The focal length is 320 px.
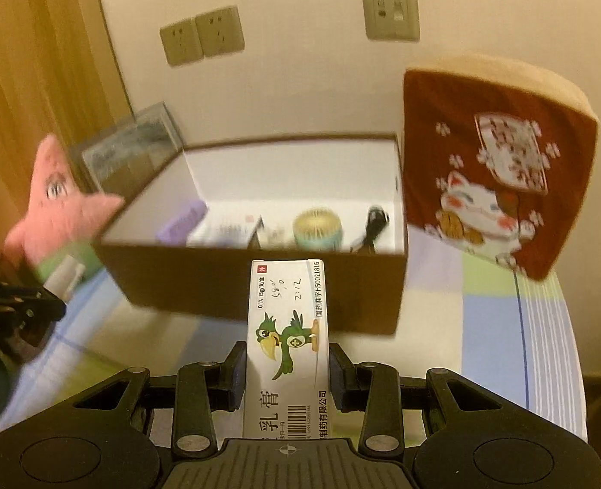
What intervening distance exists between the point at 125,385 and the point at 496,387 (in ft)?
1.035

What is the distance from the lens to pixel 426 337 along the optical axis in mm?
310

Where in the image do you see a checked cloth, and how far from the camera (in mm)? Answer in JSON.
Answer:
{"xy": [516, 320], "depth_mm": 302}

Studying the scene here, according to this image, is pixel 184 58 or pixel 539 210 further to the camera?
pixel 184 58

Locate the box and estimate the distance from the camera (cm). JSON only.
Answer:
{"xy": [254, 290], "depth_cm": 14.7}

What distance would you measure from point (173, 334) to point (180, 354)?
33 mm

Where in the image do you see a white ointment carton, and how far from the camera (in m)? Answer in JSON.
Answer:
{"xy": [288, 341], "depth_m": 0.132}

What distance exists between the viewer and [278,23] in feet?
1.496

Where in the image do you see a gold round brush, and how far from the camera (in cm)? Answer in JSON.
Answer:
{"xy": [317, 229], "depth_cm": 41.1}

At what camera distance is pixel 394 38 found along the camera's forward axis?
42.8cm

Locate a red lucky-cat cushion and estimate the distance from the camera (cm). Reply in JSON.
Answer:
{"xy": [491, 165], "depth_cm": 31.2}

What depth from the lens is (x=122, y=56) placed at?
0.541 m

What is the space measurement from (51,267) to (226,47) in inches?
18.88

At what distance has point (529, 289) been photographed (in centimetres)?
32.8

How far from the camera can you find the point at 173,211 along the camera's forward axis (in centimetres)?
49.0

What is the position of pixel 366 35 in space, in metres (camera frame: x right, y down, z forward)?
(0.109, -0.342, 0.438)

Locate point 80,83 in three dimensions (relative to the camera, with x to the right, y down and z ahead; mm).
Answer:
(-428, -333, 469)

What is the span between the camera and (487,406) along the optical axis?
0.213 ft

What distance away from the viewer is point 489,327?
302 millimetres

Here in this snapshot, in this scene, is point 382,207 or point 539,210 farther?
point 382,207

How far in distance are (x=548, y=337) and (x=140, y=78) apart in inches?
33.05

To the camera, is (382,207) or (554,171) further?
(382,207)
